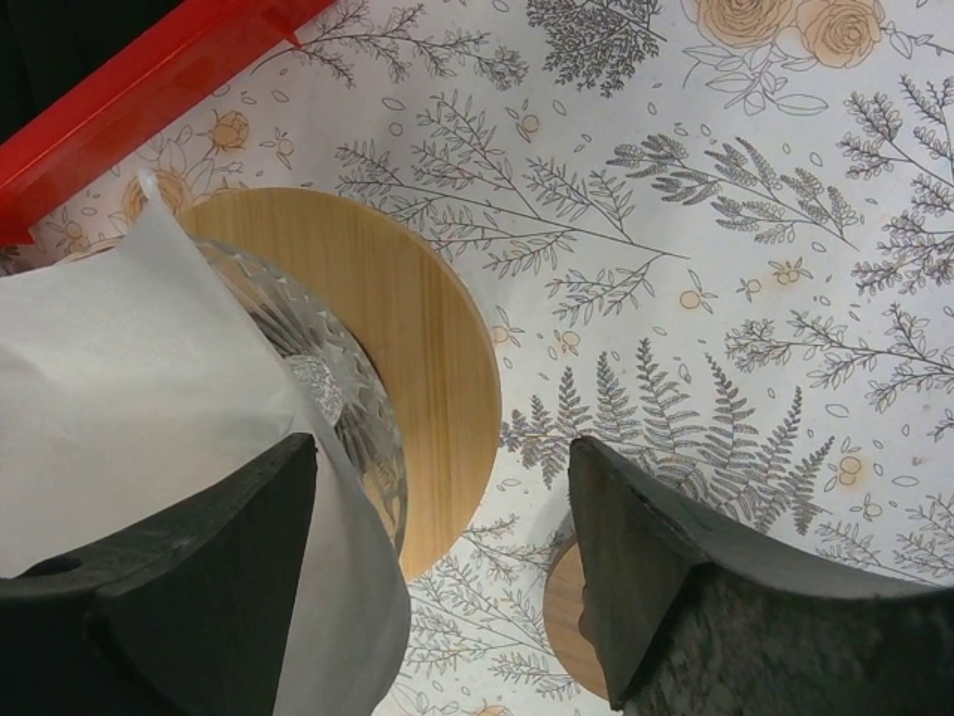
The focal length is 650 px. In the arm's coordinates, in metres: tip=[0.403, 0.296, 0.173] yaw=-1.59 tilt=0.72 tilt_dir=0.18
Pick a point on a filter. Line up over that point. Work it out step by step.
Filter: pixel (60, 388)
Where the gripper would land: (455, 421)
Gap right in the picture ≈ -0.070 m
Gap up in the picture ≈ 0.018 m
Picture right, in the arm's axes = (cos(yaw), sin(yaw)) = (cos(-1.59), sin(-1.59)) = (-0.019, -1.000)
Picture up, in the arm's axes = (-sin(yaw), cos(yaw)) = (1.000, -0.019)
Move = gap right · picture right + gap up · picture up = -0.070 · (-0.019, -1.000) + 0.018 · (1.000, -0.019) = (0.019, 0.070) m
New position = tip + move = (0.403, 0.296) + (0.019, 0.070) = (0.422, 0.366) m
Distance to move = √(0.019² + 0.070²) = 0.073 m
Lined up before moving (within 0.02 m)? 0.073 ≥ 0.02, so no
